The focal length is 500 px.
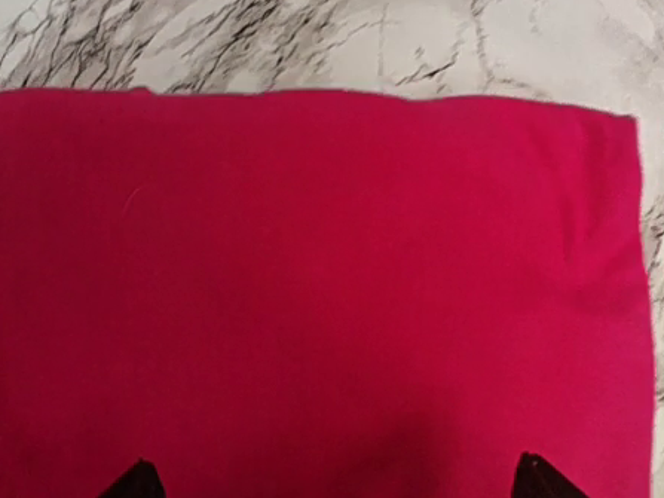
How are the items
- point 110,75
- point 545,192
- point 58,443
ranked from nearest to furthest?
point 58,443 < point 545,192 < point 110,75

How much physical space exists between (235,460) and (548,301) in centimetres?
9.6

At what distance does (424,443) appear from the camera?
12.5 centimetres

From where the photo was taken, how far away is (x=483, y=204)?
0.446 feet

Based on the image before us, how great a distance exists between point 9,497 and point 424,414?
0.120 metres

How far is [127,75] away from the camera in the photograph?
0.161m

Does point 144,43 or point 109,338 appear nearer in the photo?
point 109,338

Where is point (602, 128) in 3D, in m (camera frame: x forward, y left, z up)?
(0.142, -0.087, 0.038)

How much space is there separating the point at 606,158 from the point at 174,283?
0.134 m

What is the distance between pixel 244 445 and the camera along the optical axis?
12.1 cm

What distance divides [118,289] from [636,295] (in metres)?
0.154

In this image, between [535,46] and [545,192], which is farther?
[535,46]

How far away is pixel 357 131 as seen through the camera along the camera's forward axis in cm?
13.6

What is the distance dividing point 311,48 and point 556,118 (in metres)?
0.087

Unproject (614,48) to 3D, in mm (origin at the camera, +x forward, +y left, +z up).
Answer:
(179, -121, 85)

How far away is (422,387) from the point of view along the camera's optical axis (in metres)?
0.127

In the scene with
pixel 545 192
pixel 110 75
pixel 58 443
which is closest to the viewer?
pixel 58 443

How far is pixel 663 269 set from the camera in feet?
0.536

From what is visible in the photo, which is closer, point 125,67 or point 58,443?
point 58,443

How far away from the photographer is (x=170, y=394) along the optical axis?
12.2cm

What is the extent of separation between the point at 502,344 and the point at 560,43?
12.7 cm

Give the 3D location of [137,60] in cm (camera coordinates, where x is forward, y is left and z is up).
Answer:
(16.3, 7.0, 6.7)

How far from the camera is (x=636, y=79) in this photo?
178 mm
